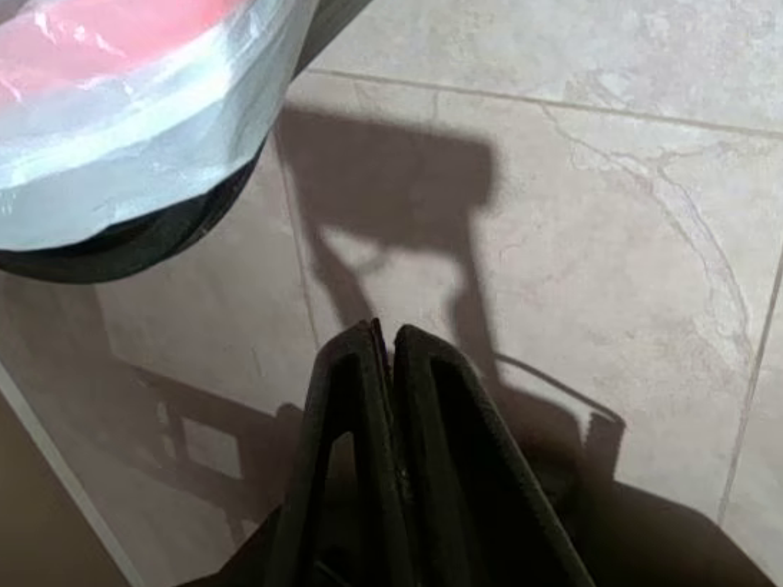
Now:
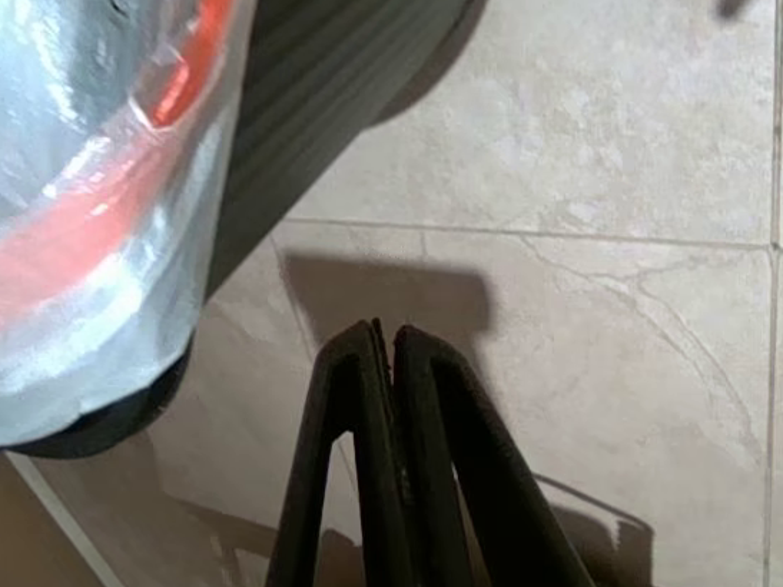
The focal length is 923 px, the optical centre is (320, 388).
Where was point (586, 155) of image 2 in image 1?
[630, 21]
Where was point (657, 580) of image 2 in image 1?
[620, 474]
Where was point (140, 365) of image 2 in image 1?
[203, 167]
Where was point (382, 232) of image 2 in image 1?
[392, 89]
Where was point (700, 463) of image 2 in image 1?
[687, 359]
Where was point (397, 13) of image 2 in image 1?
out of view
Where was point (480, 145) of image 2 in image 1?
out of view
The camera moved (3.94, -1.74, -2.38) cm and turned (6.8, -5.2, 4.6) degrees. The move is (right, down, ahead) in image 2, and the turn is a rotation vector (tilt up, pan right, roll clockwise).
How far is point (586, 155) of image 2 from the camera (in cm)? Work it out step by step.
Match in image 1: (630, 21)
Lens distortion: small
With the camera's turn undone = (630, 21) rotated by (-6.8, 5.2, -4.6) degrees = (685, 106)
Shift in x = 685 − 586 = 99 px
Pixels from centre = 685 − 320 = 365 px
Depth = (focal length × move right − pixels from centre × move ahead) ÷ shift = (923 × 3.94 − 365 × (-2.38)) ÷ 99 = (3636.62 − (-868.7)) ÷ 99 = 4505.32 ÷ 99 = 45.5 cm
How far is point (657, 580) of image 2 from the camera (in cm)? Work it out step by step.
Match in image 1: (620, 474)
Lens distortion: small
With the camera's turn undone = (620, 474) rotated by (-6.8, 5.2, -4.6) degrees = (733, 562)
Shift in x = 733 − 657 = 76 px
Pixels from centre = 733 − 320 = 413 px
Depth = (focal length × move right − pixels from centre × move ahead) ÷ shift = (923 × 3.94 − 413 × (-2.38)) ÷ 76 = (3636.62 − (-982.94)) ÷ 76 = 4619.56 ÷ 76 = 60.8 cm
